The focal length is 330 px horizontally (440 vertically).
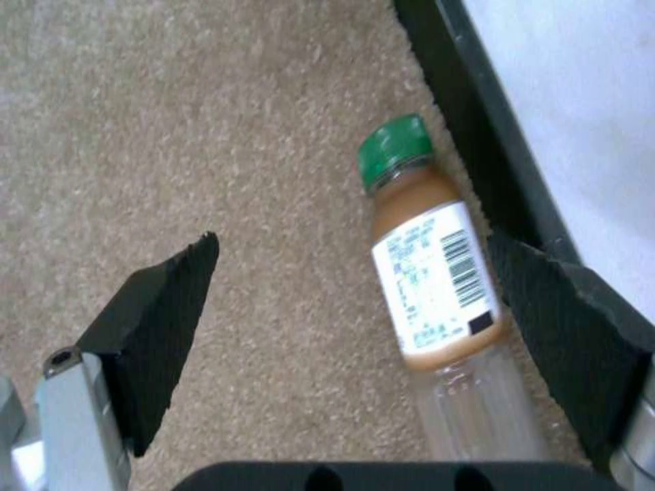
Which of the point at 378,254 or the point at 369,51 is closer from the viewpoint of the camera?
the point at 378,254

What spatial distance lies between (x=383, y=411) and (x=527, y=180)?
0.414 ft

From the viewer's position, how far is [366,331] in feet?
0.691

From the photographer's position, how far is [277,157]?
0.226 m

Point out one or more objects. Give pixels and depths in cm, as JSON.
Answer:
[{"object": "carpet", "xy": [204, 136], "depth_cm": 23.3}, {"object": "green-capped bottle", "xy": [434, 273], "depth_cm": 15.7}, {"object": "baseboard", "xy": [477, 129], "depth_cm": 17.5}]

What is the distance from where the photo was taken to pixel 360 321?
211mm

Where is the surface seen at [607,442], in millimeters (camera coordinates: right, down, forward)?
(65, 34, 77)

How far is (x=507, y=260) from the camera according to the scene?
11.3 cm

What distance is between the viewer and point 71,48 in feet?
0.822

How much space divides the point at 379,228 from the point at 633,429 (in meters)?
0.115

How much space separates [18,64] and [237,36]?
171 millimetres

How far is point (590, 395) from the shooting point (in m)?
0.081

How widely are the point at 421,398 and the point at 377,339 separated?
0.148ft

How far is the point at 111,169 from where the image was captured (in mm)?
238

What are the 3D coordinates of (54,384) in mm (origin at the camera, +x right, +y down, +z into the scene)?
(-56, 21, 69)

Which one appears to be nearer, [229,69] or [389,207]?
[389,207]

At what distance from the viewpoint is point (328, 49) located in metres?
0.229
